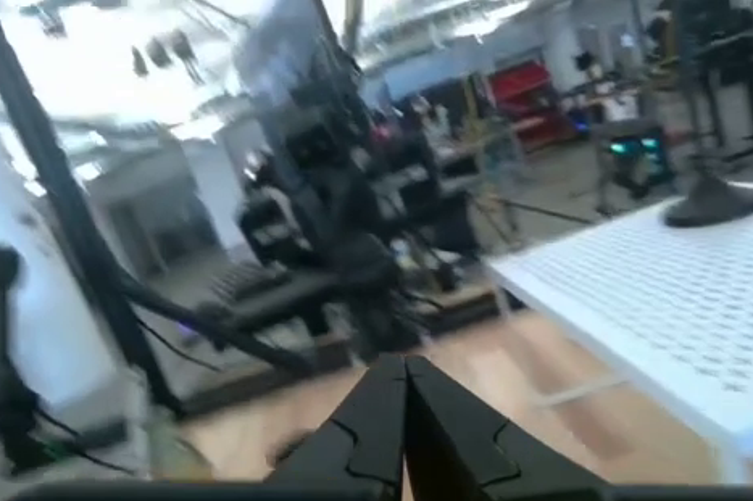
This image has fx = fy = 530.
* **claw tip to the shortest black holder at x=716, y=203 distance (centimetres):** 38
